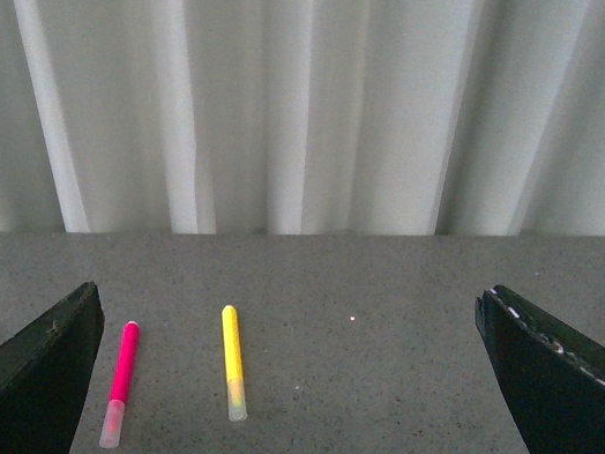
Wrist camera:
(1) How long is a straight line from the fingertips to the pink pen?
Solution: 0.380 metres
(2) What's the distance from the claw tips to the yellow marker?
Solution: 0.362 metres
